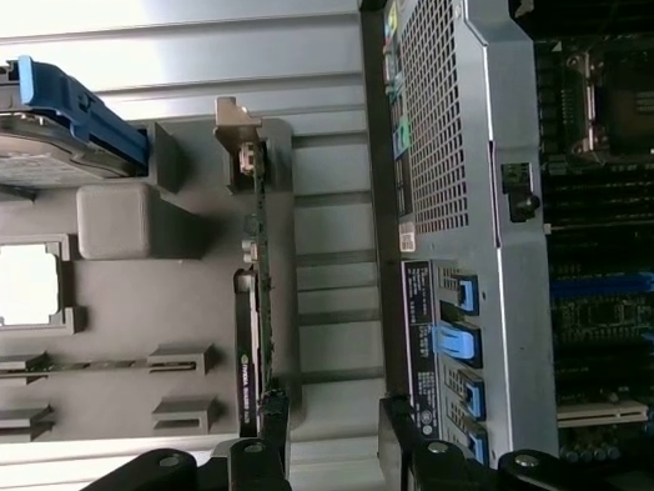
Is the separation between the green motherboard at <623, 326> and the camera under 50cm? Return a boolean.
true
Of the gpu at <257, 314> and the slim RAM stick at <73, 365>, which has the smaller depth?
gpu
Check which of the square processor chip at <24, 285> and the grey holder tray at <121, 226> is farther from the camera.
square processor chip
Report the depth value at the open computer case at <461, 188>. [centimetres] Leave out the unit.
20.0
